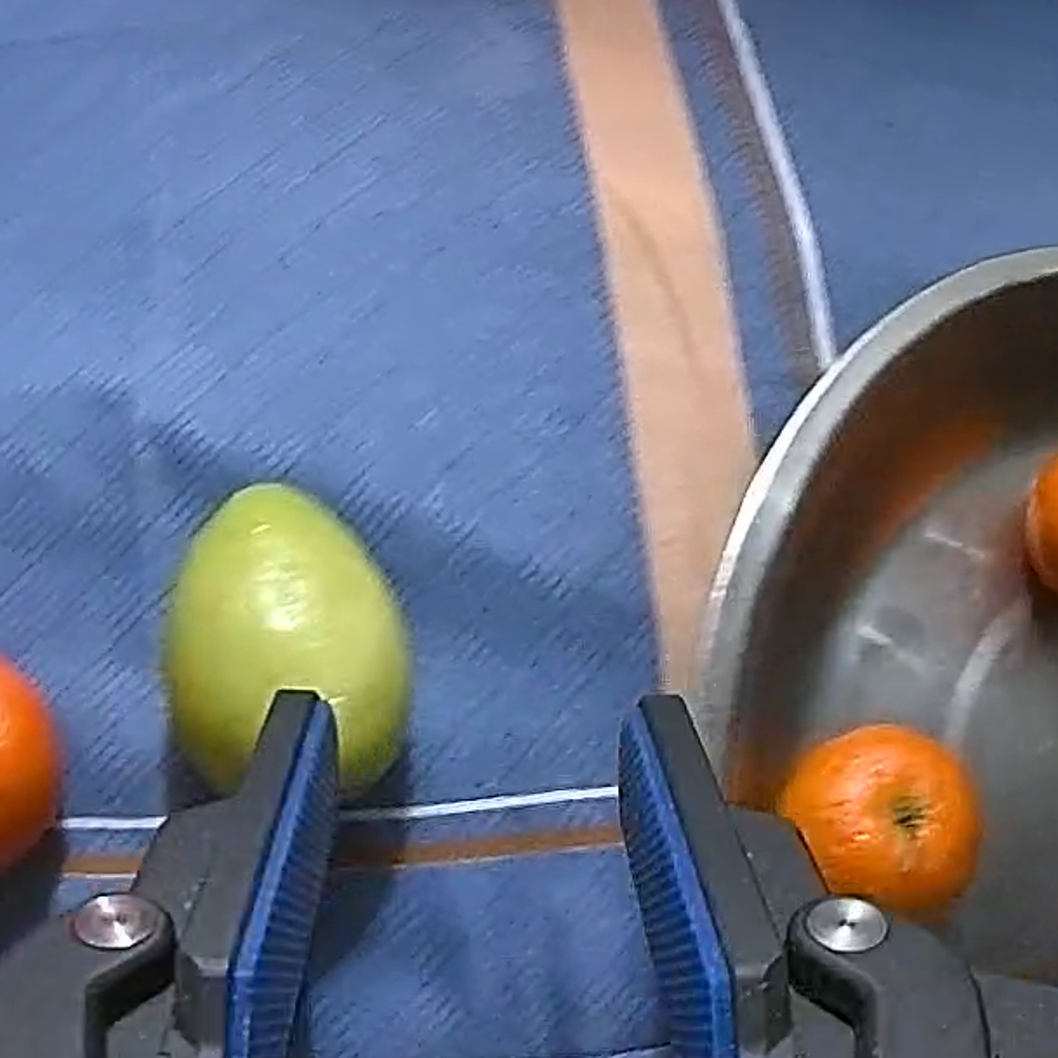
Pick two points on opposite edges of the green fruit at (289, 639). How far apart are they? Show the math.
True span ≈ 3.7 cm
Opposite edges: (164, 636), (407, 642)
Apparent span = √((407 - 164)² + (642 - 636)²) = 243 px
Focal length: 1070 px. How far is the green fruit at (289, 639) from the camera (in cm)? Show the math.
Distance from the camera = focal length × true span / apparent span = 1070 × 3.7 / 243 = 16.3 cm
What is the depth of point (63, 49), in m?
0.231
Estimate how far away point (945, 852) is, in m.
0.149
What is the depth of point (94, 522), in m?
0.186
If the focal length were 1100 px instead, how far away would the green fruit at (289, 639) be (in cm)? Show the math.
Distance from the camera = focal length × true span / apparent span = 1100 × 3.7 / 243 = 16.7 cm
